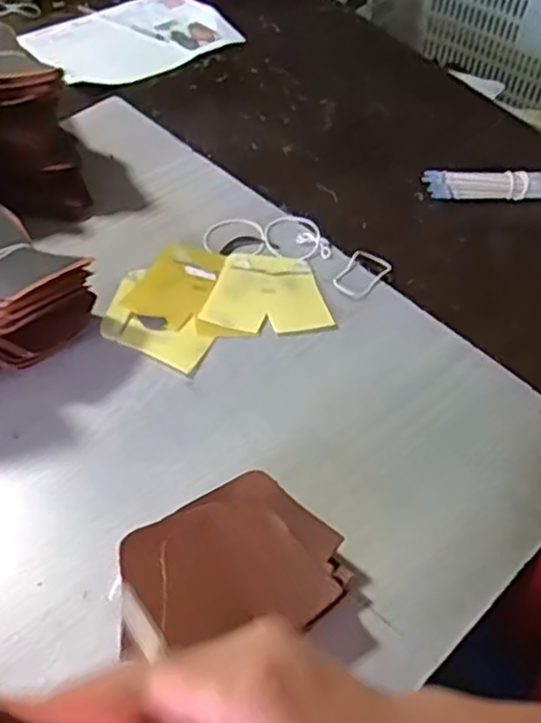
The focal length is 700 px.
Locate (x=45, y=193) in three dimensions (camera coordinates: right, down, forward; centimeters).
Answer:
(-18.3, -13.6, 58.2)

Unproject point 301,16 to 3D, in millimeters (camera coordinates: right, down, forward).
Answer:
(37, -413, 863)

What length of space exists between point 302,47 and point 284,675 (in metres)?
0.742

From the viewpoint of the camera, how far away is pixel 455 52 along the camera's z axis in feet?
4.898

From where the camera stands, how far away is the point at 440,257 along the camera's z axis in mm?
597

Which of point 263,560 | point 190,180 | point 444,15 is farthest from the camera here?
point 444,15

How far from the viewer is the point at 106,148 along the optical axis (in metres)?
0.671

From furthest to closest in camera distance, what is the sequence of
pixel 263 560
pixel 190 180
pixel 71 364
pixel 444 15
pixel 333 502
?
pixel 444 15 → pixel 190 180 → pixel 71 364 → pixel 333 502 → pixel 263 560

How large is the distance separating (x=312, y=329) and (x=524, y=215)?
0.252 m

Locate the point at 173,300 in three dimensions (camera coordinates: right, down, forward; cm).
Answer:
(-7.4, -4.5, 53.6)

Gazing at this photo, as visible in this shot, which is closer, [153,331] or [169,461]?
[169,461]

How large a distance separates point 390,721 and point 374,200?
48.7 cm

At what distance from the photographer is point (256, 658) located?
0.234 metres

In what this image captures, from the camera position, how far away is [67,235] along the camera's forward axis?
0.588m

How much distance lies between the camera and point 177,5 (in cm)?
87.1

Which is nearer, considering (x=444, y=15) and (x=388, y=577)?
(x=388, y=577)

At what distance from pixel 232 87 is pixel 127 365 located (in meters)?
0.390

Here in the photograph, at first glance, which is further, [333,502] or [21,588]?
[333,502]

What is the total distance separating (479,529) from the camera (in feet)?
1.430

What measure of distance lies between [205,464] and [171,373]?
0.078m

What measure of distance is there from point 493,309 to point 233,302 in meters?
0.205

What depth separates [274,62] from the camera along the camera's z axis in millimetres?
796

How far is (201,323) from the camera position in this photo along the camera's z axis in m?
0.527
